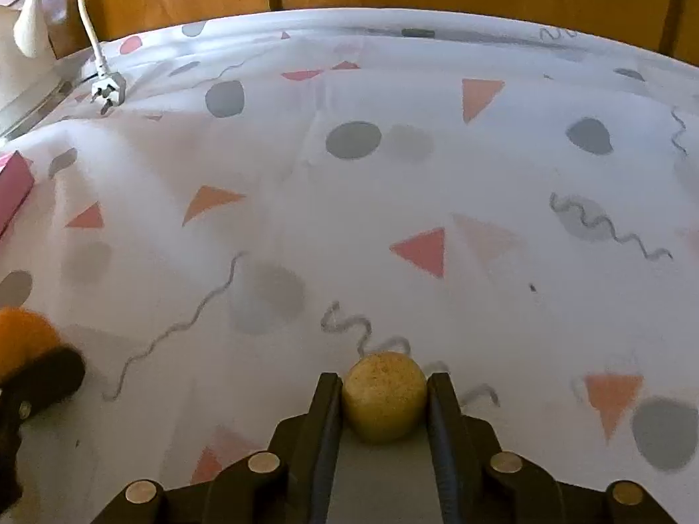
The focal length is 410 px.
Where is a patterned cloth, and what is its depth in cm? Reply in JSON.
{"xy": [644, 265], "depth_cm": 15.8}
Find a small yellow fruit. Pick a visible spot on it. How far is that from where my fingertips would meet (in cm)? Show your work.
Where the fingertips would meet: at (385, 387), depth ≈ 12.9 cm
Small yellow fruit: at (383, 394), depth ≈ 10.7 cm
Ahead = object depth − fingertip depth = 10.7 − 12.9 = -2.2 cm
Right of the fingertips ≈ -0.1 cm
Down from the fingertips ≈ -0.4 cm
Total distance = √(ahead² + right² + down²) = √((-2.2)² + (-0.1)² + (-0.4)²) = 2.2 cm
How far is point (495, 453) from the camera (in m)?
0.082
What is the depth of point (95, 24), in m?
0.349
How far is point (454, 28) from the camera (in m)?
0.310
